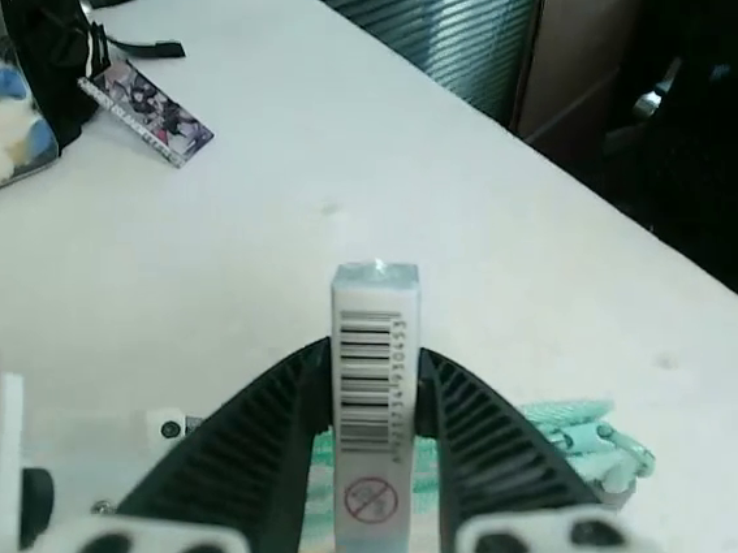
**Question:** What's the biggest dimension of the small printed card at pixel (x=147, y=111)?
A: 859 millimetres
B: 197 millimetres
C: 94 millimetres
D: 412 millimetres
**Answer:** C

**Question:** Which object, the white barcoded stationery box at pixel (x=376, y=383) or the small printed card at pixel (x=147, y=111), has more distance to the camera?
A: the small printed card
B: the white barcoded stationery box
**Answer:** A

